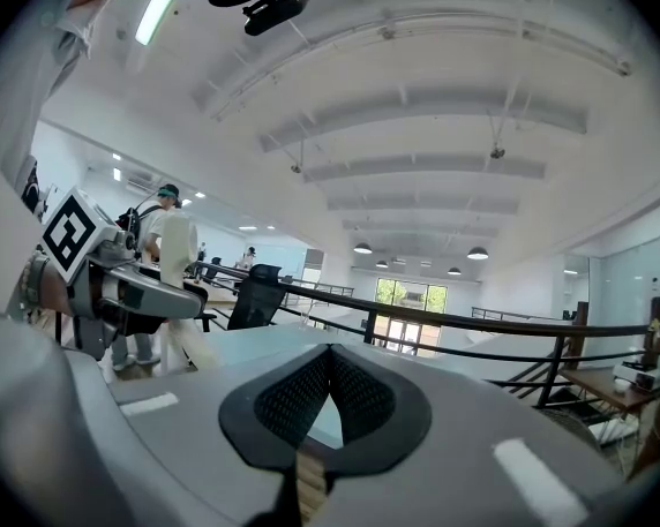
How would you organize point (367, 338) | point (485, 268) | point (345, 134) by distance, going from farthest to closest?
point (485, 268) > point (345, 134) > point (367, 338)

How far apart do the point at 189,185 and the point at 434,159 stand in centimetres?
485.0

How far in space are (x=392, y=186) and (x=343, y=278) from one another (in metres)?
3.710

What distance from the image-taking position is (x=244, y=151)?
3.096 m

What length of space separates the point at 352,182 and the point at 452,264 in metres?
4.949

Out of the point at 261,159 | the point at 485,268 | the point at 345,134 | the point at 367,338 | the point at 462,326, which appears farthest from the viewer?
the point at 485,268

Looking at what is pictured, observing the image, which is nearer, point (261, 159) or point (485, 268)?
point (261, 159)

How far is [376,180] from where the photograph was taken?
4.202m

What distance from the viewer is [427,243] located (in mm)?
6158

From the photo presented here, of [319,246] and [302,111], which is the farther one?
[319,246]

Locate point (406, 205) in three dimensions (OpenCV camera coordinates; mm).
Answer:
(2272, -1701, 4747)

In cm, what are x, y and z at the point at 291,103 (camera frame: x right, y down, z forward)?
(-63.4, -262.5, 218.9)

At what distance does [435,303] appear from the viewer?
599.9cm

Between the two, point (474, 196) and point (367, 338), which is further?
point (474, 196)

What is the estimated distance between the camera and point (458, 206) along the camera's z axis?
4038 millimetres

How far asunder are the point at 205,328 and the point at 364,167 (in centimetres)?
419.1

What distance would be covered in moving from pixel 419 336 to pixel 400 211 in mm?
5599

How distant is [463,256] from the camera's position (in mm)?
5740

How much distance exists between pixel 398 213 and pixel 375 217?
860 millimetres

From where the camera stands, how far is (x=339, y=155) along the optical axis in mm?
3481

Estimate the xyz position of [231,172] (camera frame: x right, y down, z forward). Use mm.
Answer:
(-2046, -1882, 3061)

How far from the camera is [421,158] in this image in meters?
3.085

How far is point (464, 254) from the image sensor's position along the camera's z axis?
572.6 cm
